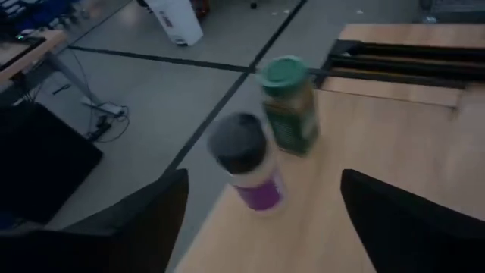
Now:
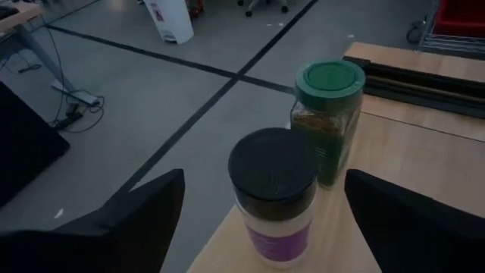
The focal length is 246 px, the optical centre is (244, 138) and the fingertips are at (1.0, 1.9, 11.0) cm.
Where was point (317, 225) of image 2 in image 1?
[293, 184]
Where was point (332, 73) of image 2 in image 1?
[283, 67]
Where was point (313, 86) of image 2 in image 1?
[270, 79]
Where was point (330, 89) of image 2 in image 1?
[281, 80]
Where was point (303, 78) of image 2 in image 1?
[265, 74]
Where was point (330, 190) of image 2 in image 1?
[305, 158]
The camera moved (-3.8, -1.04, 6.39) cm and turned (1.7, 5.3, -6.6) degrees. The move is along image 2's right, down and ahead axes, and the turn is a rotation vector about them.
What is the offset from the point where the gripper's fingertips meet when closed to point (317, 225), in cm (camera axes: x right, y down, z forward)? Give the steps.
In image 1: (293, 184)
Lens distortion: small
Corrected for the turn = (293, 184) rotated by (-1.7, -5.3, 6.6) degrees = (264, 195)
Parallax in x = 264 - 317 = -53 px
Pixels from centre = 264 - 244 = 20 px
Depth = (focal length × move right - pixels from centre × move ahead) / parallax = (246 × (-3.8) - 20 × 6.39) / (-53) = (-934.8 - 127.8) / (-53) = -1062.6 / (-53) = 20.0 cm
Right of the camera = (x - centre x) × depth / focal length = (317 - 244) × 20.0 / 246 = 5.9 cm
Down from the camera = (y - centre y) × depth / focal length = (225 - 138) × 20.0 / 246 = 7.1 cm
From the fingertips = (right, down, depth) - fingertips = (5.9, 7.1, 20.0) - (1.0, 1.9, 11.0) = (4.9, 5.2, 9.0) cm
Is that point where the fingertips would close? no
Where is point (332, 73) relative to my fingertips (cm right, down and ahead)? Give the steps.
In image 1: (283, 67)
Lens distortion: small
Corrected for the turn = (283, 67) rotated by (-1.7, -5.3, 6.6) degrees = (267, 79)
Parallax in x = 267 - 332 = -65 px
Pixels from centre = 267 - 244 = 23 px
Depth = (focal length × move right - pixels from centre × move ahead) / parallax = (246 × (-3.8) - 23 × 6.39) / (-65) = (-934.8 - 146.97) / (-65) = -1081.77 / (-65) = 16.6 cm
Right of the camera = (x - centre x) × depth / focal length = (332 - 244) × 16.6 / 246 = 5.9 cm
Down from the camera = (y - centre y) × depth / focal length = (73 - 138) × 16.6 / 246 = -4.4 cm
From the fingertips = (right, down, depth) - fingertips = (5.9, -4.4, 16.6) - (1.0, 1.9, 11.0) = (4.9, -6.3, 5.6) cm
Is that point where the fingertips would close? no
